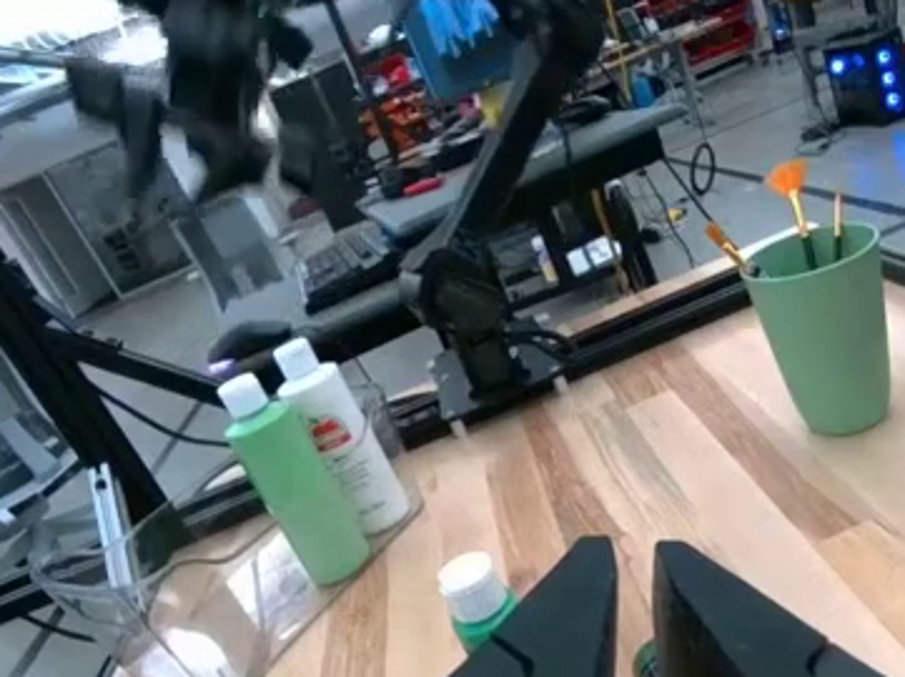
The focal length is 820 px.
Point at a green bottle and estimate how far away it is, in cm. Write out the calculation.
Position in the image: (304, 502)
Edge pixels: (232, 379), (350, 574)
Span in the image = √((350 - 232)² + (574 - 379)²) = 228 px
Real span ≈ 16.8 cm
Distance from the camera = focal length × real span / span in the image = 820 × 16.8 / 228 = 60.4 cm
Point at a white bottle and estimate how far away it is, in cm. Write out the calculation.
Position in the image: (317, 392)
Edge pixels: (283, 344), (397, 521)
Span in the image = √((397 - 283)² + (521 - 344)²) = 211 px
Real span ≈ 16.6 cm
Distance from the camera = focal length × real span / span in the image = 820 × 16.6 / 211 = 64.5 cm
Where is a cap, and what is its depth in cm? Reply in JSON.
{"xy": [472, 590], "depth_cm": 37.6}
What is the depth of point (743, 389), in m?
0.657
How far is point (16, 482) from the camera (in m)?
2.790
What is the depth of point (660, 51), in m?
5.073
